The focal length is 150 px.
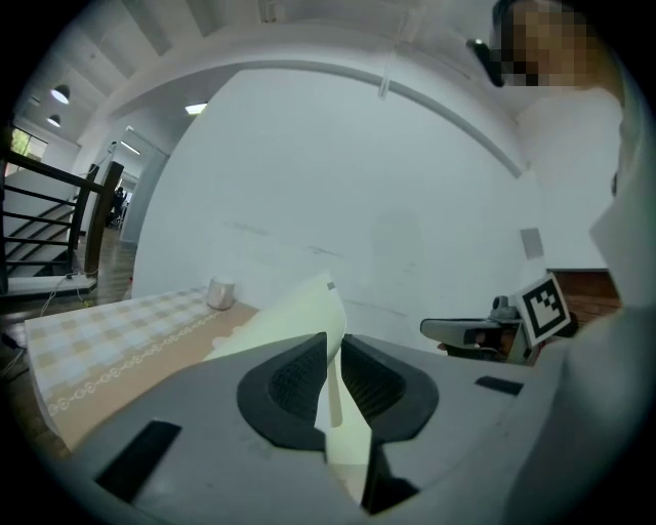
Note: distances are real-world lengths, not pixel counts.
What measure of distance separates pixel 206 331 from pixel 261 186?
0.542 metres

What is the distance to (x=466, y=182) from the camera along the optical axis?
61.8cm

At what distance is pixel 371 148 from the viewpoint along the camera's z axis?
0.588 m

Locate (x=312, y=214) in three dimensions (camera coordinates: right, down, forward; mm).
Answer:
(-68, -175, 567)

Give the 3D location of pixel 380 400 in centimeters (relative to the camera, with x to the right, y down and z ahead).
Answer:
(2.7, 7.4, 6.4)

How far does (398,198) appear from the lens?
1.931ft

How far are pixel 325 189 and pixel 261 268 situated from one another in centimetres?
38.9

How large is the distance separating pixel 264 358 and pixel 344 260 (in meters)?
0.510

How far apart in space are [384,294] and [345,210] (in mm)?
359

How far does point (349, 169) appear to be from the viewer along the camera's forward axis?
1.899ft

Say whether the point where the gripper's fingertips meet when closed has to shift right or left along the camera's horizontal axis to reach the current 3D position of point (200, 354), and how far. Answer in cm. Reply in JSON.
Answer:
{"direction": "left", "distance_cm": 25.5}

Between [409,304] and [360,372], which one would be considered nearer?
[360,372]

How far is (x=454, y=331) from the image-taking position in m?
0.152

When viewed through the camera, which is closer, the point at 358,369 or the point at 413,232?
the point at 358,369

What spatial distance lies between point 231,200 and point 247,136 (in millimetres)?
334

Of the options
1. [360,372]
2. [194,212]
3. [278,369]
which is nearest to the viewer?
[278,369]

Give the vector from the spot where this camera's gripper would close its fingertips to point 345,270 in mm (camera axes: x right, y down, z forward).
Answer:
(50, -20, 460)

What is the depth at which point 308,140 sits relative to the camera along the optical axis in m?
0.572

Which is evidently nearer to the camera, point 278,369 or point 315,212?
point 278,369

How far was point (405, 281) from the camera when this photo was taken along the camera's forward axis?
58.3 cm

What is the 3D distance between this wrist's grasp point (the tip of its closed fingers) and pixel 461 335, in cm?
15.9

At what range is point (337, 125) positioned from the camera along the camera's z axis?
58.2 cm

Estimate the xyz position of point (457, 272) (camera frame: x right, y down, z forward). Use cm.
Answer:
(59.2, 5.1, 60.1)

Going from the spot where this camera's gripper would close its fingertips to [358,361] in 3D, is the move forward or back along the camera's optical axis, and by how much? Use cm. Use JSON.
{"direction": "back", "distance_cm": 2.3}

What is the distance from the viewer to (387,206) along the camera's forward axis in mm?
585

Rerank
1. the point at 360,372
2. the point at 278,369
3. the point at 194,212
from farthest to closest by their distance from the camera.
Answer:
the point at 194,212, the point at 360,372, the point at 278,369

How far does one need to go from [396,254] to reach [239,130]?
0.934 meters
